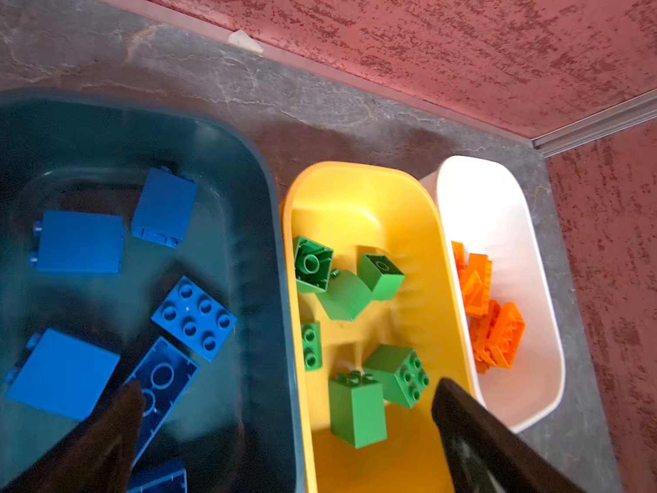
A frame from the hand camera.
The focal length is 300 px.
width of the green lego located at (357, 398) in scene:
4.4 cm
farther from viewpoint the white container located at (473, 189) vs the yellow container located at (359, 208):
The white container
